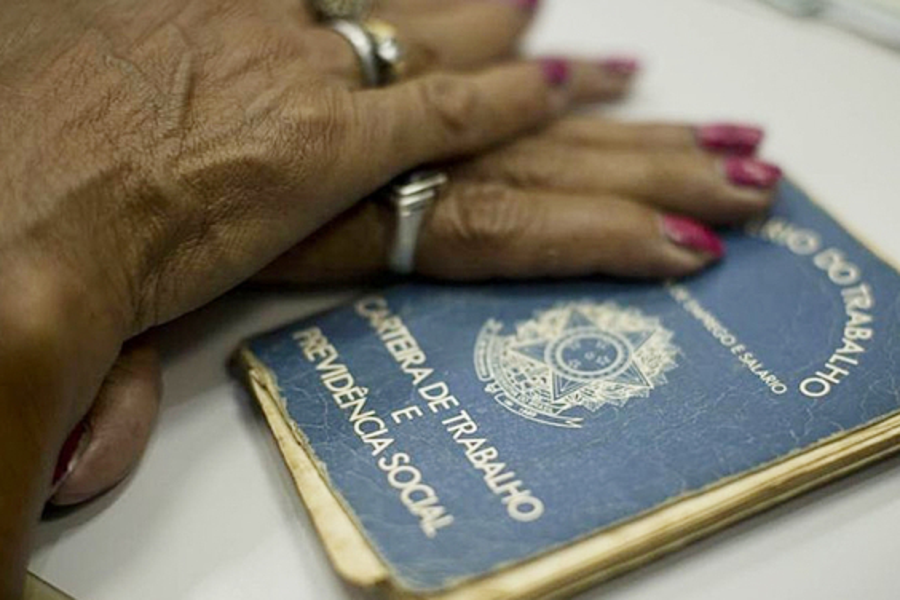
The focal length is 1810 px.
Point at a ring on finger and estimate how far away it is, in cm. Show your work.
Location: (410, 214)
Edges: (394, 272), (423, 171)
Size in pixels = √((423 - 394)² + (272 - 171)²) = 105 px
True size ≈ 1.9 cm
Distance from the camera = focal length · true size / size in pixels = 1810 · 1.9 / 105 = 32.8 cm
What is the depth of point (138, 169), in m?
0.302
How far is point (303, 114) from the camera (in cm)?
31.5
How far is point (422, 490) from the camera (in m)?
0.288
